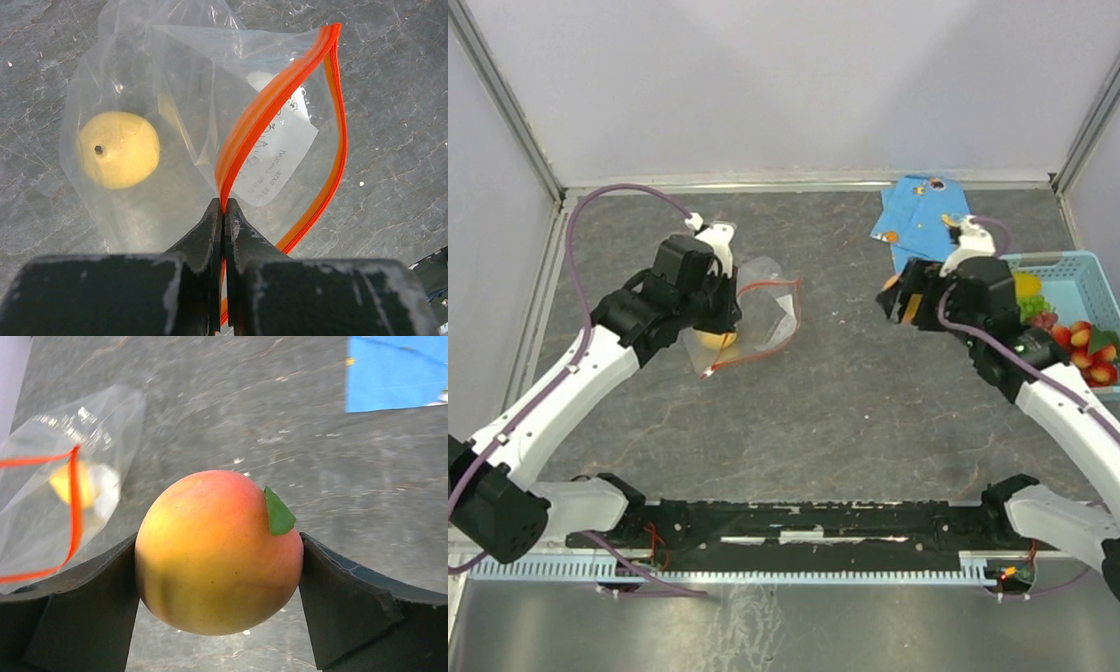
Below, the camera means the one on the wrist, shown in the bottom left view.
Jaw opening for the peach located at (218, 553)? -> 3.0 in
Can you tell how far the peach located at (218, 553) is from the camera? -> 4.1 in
